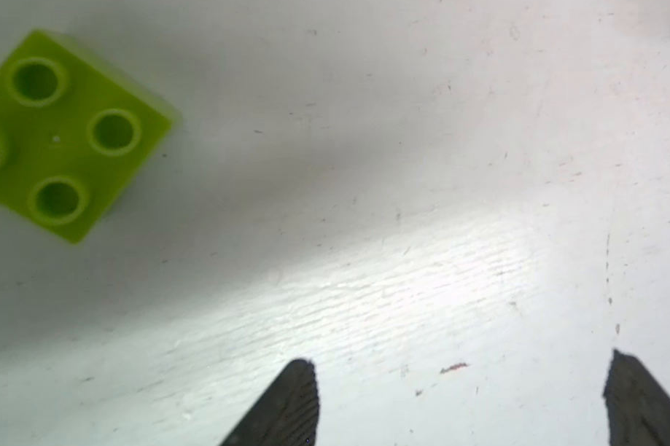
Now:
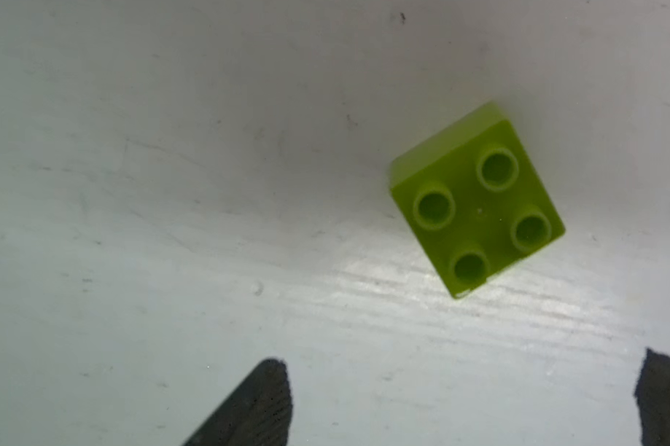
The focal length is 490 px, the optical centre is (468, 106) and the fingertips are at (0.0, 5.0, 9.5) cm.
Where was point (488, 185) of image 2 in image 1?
[29, 102]
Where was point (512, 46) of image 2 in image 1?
out of view
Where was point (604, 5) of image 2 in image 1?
out of view
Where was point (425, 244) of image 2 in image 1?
out of view
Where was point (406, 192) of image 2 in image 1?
out of view
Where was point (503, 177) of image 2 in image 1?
[51, 89]
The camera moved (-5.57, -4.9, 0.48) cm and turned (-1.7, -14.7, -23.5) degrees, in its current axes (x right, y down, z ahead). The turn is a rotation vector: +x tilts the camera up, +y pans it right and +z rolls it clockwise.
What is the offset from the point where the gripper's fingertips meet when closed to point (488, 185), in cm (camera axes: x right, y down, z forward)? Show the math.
Match in image 1: (29, 102)
Lens distortion: small
Corrected for the turn = (29, 102) rotated by (1.7, 14.7, 23.5) degrees = (245, -35)
Parallax in x = 245 - 488 = -243 px
Pixels from centre = 245 - 468 = -223 px
Depth = (focal length * move right - pixels from centre * move ahead) / parallax = (490 * (-5.57) - (-223) * 0.48) / (-243) = (-2729.3 - (-107.04)) / (-243) = -2622.26 / (-243) = 10.8 cm
Right of the camera = (x - centre x) * depth / focal length = (488 - 468) * 10.8 / 490 = 0.4 cm
Down from the camera = (y - centre y) * depth / focal length = (185 - 106) * 10.8 / 490 = 1.7 cm
From the fingertips = (right, down, depth) - fingertips = (0.4, 1.7, 10.8) - (0.0, 5.0, 9.5) = (0.4, -3.3, 1.3) cm
Is that point where the fingertips would close? no
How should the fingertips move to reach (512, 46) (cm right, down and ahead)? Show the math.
Match in image 1: out of view, so can't triangulate
Depth ~ 12.7 cm
Right of the camera = (x - centre x) * depth / focal length = (512 - 468) * 12.7 / 490 = 1.1 cm
Down from the camera = (y - centre y) * depth / focal length = (46 - 106) * 12.7 / 490 = -1.6 cm
From the fingertips = (right, down, depth) - fingertips = (1.1, -1.6, 12.7) - (0.0, 5.0, 9.5) = (1.1, -6.6, 3.2) cm
Is that point where the fingertips would close? no
